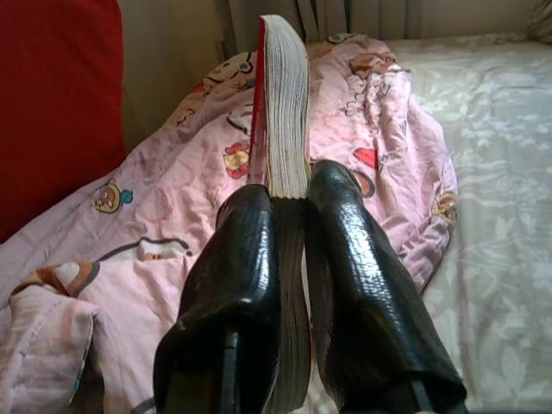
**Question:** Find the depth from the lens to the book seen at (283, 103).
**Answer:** From the viewpoint of this photo, the book seen at (283, 103) is 4.3 inches away.

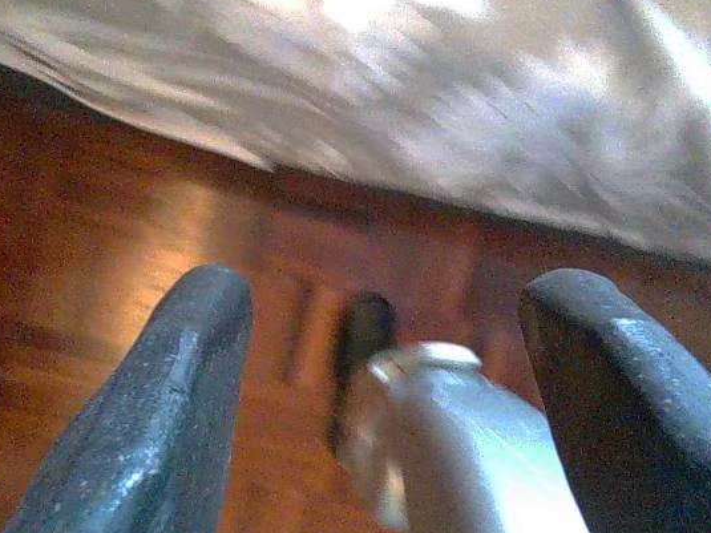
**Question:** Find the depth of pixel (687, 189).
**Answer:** From the viewpoint of this photo, pixel (687, 189) is 13.2 inches away.

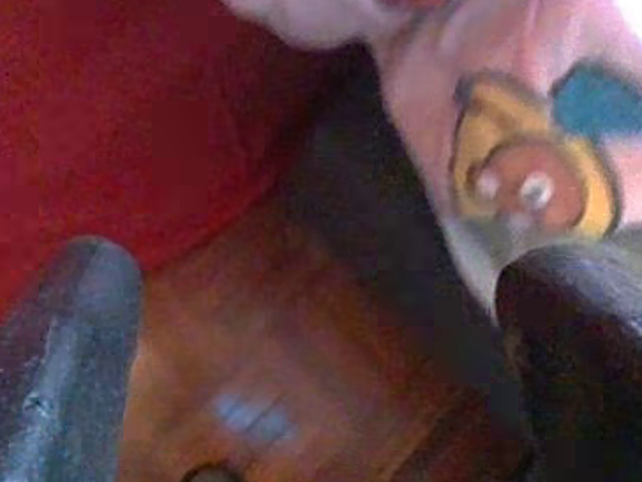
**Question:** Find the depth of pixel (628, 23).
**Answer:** From the viewpoint of this photo, pixel (628, 23) is 10.3 inches away.

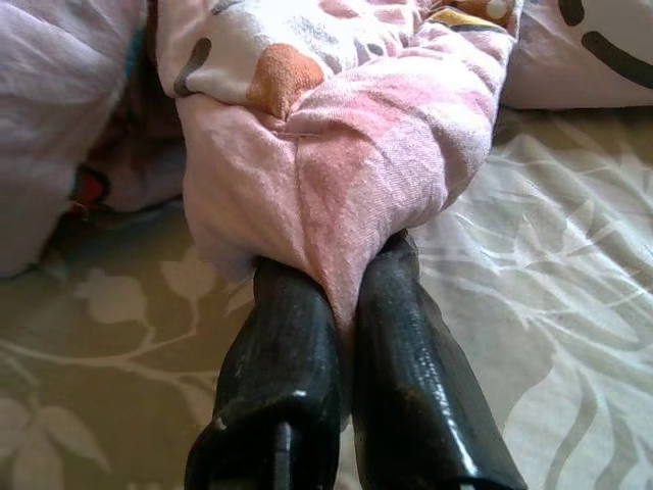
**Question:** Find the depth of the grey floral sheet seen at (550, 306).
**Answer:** From the viewpoint of this photo, the grey floral sheet seen at (550, 306) is 6.5 inches away.

